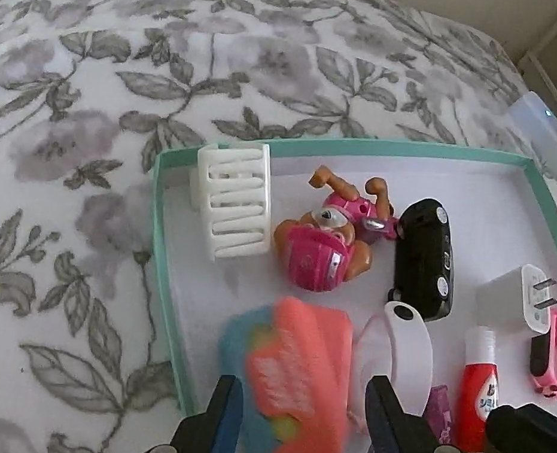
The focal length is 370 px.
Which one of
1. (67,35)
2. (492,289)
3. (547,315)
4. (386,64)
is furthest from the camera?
(386,64)

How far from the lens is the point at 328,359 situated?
14.1 centimetres

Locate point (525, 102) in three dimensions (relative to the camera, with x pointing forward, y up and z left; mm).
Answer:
(311, 145, -254)

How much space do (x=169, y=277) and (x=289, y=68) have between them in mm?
185

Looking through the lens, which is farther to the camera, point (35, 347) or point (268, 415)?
point (35, 347)

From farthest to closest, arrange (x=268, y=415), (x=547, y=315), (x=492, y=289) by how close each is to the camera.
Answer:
(x=492, y=289), (x=547, y=315), (x=268, y=415)

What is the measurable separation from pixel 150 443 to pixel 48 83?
253 millimetres

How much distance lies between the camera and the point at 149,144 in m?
0.214

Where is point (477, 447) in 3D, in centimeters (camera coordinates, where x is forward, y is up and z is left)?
(14.7, -11.3, -10.6)

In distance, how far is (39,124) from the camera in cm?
20.6

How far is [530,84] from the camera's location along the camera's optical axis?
466mm

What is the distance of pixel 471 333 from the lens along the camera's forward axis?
18.6cm

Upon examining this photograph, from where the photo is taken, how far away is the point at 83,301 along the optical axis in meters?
0.165

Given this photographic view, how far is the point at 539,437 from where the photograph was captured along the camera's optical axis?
0.098 metres

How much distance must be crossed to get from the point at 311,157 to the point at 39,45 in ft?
0.789

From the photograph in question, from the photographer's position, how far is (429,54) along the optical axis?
341 millimetres

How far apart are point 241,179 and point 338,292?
0.081 m

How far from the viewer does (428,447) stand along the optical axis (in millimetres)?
70

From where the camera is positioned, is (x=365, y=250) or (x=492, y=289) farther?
(x=492, y=289)

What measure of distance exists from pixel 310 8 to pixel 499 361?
354mm

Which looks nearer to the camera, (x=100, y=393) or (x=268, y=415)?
(x=268, y=415)

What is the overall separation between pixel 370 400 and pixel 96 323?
0.134 meters

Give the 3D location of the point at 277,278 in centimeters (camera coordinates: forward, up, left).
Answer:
(18.8, -2.7, 0.0)
